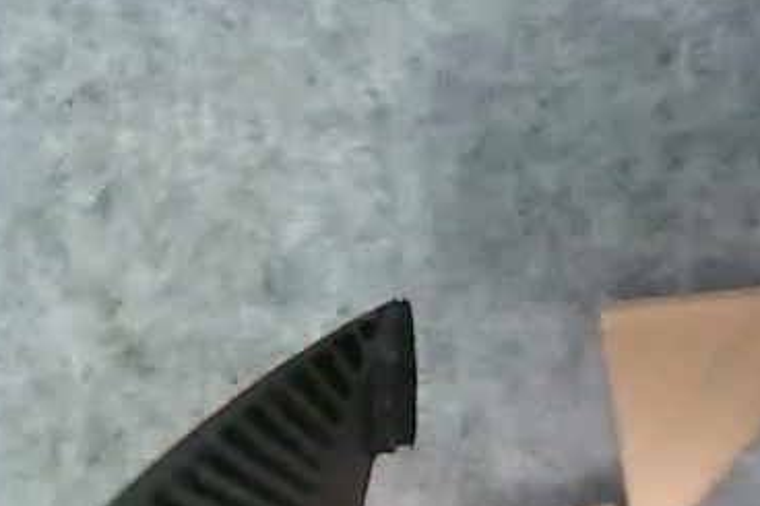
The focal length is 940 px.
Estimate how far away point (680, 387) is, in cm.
12.2
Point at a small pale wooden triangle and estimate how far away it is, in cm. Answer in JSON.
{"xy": [701, 366], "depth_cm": 12.1}
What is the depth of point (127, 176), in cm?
14.8
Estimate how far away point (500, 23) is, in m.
0.132
